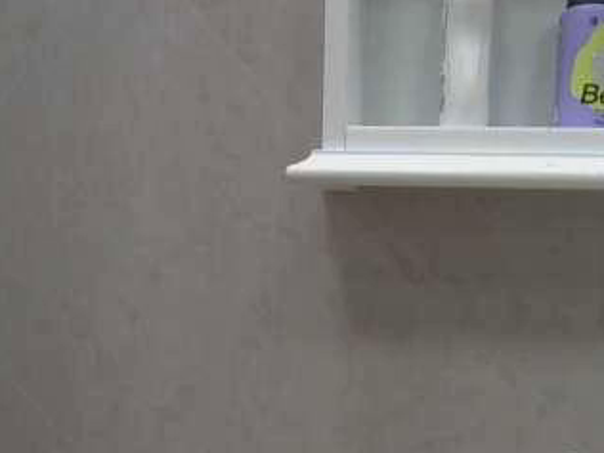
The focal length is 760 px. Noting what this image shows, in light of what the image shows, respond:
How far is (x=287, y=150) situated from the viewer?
0.653 m

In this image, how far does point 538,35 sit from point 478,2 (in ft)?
0.259

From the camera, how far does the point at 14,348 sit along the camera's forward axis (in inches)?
27.81

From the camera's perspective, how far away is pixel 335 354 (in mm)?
642

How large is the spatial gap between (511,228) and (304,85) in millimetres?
212

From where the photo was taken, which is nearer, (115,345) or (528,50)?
(528,50)

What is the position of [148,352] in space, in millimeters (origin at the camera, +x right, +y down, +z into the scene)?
(-138, 115, 680)

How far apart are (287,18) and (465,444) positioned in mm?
393

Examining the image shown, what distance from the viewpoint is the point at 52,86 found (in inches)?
27.45

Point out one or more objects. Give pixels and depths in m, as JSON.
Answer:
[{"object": "white bottle", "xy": [467, 31], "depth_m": 0.559}, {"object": "purple bottle", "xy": [591, 44], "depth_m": 0.543}]

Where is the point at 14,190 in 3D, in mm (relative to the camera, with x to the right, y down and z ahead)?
(-261, -32, 705)

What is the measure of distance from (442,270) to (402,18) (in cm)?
21.1

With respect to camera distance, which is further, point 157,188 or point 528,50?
point 157,188

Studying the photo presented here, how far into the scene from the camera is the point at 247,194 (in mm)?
660

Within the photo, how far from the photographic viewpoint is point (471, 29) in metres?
0.559

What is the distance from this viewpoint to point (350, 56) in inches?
22.09

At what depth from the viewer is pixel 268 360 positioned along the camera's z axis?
0.655 metres

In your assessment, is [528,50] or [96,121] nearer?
[528,50]
